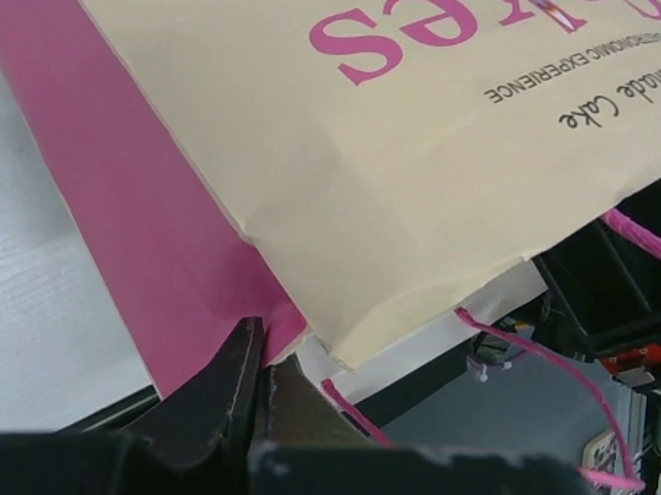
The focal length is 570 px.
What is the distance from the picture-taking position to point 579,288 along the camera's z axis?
203mm

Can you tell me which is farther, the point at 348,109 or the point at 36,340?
the point at 36,340

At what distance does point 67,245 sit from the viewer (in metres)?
0.328

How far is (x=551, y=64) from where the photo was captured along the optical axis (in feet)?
0.536

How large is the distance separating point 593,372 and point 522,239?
736 mm

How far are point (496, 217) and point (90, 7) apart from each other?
12.0cm

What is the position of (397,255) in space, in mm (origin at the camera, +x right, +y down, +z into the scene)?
(14, 2, 119)

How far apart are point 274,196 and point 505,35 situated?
0.291 feet

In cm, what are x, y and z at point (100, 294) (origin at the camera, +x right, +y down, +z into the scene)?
(-14.4, 3.0, 34.7)

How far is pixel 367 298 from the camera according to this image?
0.377ft

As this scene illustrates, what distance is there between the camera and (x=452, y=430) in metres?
0.612

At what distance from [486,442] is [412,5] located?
0.586m

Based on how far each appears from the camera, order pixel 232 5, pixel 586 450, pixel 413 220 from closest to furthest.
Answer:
pixel 413 220
pixel 232 5
pixel 586 450

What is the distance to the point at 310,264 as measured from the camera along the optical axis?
119mm

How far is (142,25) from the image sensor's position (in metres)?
0.150

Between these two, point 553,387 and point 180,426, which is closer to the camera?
point 180,426

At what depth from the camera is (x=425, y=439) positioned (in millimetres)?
585

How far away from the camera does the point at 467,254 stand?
11.9 cm

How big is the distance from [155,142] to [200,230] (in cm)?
2.6

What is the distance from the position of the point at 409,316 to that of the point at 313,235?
26mm

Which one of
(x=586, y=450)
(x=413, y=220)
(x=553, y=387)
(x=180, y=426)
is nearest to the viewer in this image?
(x=180, y=426)

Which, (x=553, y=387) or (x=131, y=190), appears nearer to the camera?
(x=131, y=190)

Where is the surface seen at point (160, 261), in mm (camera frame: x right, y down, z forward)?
(-50, 4, 165)
